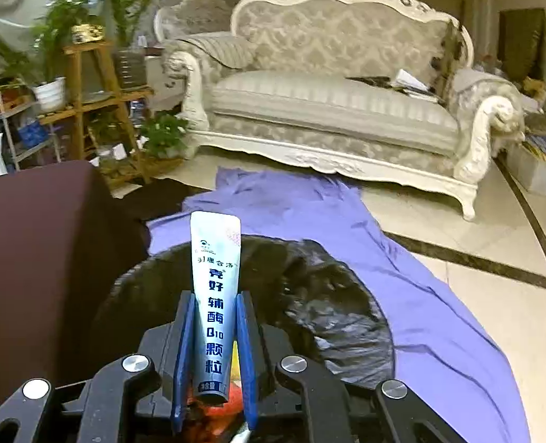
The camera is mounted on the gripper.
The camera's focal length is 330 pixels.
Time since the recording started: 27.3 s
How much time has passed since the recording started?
27.3 s
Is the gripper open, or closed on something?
Closed on an object
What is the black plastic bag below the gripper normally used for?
It is normally used for collecting rubbish.
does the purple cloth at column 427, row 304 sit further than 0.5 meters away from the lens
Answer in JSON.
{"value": true}
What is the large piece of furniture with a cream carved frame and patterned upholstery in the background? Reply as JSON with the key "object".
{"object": "sofa"}
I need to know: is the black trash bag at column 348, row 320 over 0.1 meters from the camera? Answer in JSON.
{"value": true}
